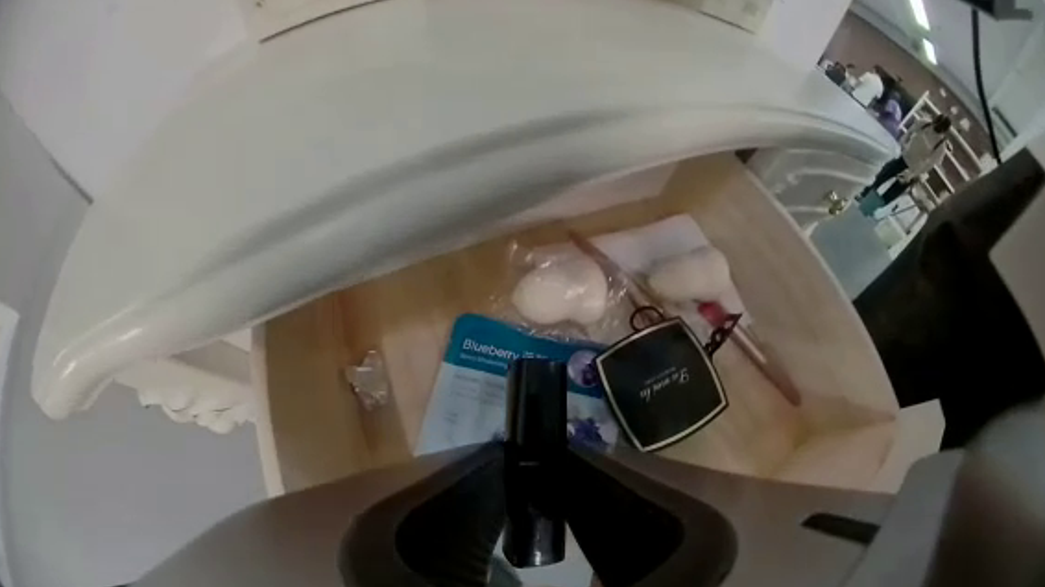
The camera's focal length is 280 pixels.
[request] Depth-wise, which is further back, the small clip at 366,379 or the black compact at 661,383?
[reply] The small clip
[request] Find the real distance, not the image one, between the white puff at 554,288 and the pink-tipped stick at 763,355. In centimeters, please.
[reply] About 16.1 centimeters
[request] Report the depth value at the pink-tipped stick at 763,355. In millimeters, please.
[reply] About 172 millimeters
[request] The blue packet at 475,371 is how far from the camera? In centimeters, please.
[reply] About 16.5 centimeters
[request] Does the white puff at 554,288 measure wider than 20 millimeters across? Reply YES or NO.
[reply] YES
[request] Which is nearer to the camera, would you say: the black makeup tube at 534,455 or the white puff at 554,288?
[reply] The black makeup tube
